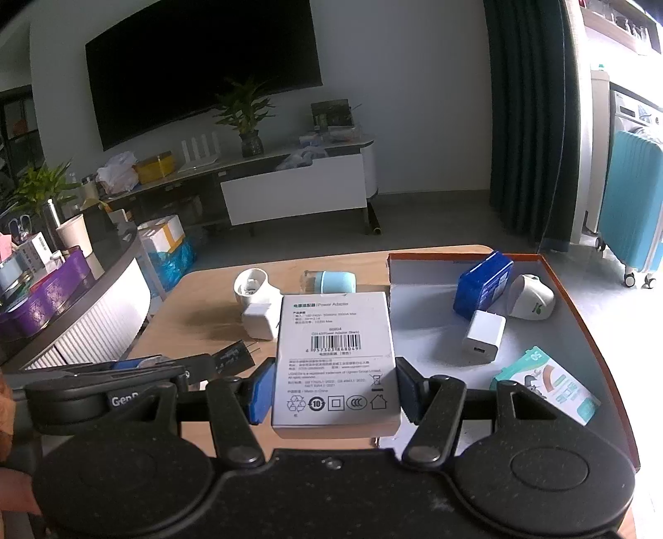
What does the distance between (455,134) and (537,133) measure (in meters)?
0.535

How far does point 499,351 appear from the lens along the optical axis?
0.985 feet

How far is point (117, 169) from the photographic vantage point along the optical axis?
1236 mm

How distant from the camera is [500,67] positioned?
1001mm

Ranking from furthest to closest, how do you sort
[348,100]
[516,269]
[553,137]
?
[348,100]
[553,137]
[516,269]

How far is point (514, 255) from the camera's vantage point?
373 mm

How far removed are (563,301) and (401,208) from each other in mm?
1383

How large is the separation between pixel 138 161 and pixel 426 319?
6.134ft

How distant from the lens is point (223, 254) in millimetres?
1452

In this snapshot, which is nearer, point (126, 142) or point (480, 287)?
point (480, 287)

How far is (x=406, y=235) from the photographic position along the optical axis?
1.361 meters

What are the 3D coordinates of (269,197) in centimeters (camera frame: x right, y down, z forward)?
(-26.1, -38.3, 119.9)

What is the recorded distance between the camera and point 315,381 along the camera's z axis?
12.2 cm

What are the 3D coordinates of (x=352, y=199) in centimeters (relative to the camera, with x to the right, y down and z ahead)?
(7.5, -37.3, 121.8)

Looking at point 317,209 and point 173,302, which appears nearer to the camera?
point 173,302

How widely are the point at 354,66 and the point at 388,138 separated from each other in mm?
421

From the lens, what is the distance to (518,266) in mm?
376

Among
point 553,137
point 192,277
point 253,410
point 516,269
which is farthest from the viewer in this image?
point 553,137

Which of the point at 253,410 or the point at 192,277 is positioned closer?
the point at 253,410

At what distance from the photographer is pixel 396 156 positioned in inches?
59.16

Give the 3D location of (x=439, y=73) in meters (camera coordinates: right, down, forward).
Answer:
(0.523, -1.079, 1.187)

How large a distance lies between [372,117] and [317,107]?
0.925ft

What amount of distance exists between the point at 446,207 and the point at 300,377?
1635 mm
